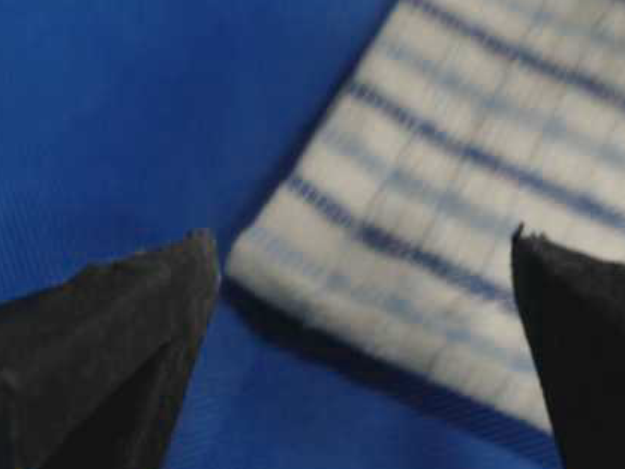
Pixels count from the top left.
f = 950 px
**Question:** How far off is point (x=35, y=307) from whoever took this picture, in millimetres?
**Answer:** Approx. 120 mm.

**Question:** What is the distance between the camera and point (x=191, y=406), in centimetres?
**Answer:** Approx. 16.5 cm.

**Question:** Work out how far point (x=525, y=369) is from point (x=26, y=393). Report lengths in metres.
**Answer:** Approx. 0.102 m.

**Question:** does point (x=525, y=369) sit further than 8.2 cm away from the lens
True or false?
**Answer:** True.

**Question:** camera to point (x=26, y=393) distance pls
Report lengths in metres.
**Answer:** Approx. 0.096 m.

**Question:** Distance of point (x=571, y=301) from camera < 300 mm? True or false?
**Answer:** True.

